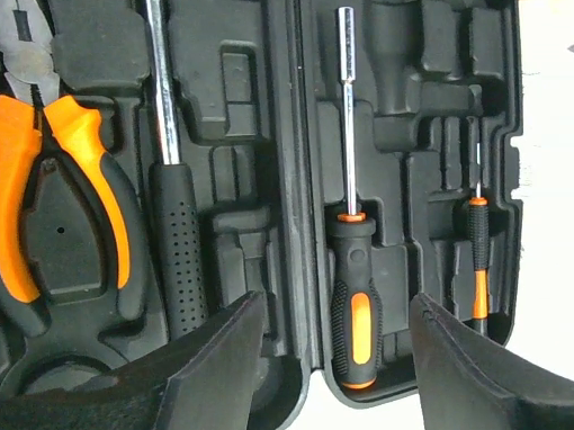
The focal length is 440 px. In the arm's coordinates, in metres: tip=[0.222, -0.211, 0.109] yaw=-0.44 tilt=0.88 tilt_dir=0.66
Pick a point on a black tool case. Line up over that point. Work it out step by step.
Black tool case: at (251, 36)
Going straight down, the gripper lands at: (263, 269)
Error right in the picture: about -0.006 m
Error up in the picture: about 0.107 m
Picture right, in the arm's axes = (cos(yaw), sin(yaw)) = (cos(-0.44), sin(-0.44)) = (0.905, -0.426)
Picture up, in the arm's axes = (-sin(yaw), cos(yaw)) = (0.426, 0.905)
Move = error right * picture right + error up * picture up = -0.006 * (0.905, -0.426) + 0.107 * (0.426, 0.905) = (0.040, 0.099) m
Goal = tip + move = (0.222, -0.211) + (0.040, 0.099) = (0.262, -0.112) m
Distance to move = sqrt(0.040^2 + 0.099^2) = 0.107 m
Already lined up (within 0.02 m)? 0.107 >= 0.02, so no
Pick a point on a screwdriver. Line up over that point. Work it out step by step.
Screwdriver: at (357, 312)
Going straight down, the gripper lands at: (263, 269)
Error right in the picture: about 0.048 m
Error up in the picture: about -0.024 m
Picture right, in the arm's axes = (cos(yaw), sin(yaw)) = (cos(-0.44), sin(-0.44)) = (0.905, -0.426)
Picture up, in the arm's axes = (-sin(yaw), cos(yaw)) = (0.426, 0.905)
Move = error right * picture right + error up * picture up = 0.048 * (0.905, -0.426) + (-0.024) * (0.426, 0.905) = (0.033, -0.042) m
Goal = tip + move = (0.222, -0.211) + (0.033, -0.042) = (0.255, -0.253) m
Distance to move = sqrt(0.033^2 + (-0.042)^2) = 0.053 m
Already lined up (within 0.02 m)? 0.053 >= 0.02, so no
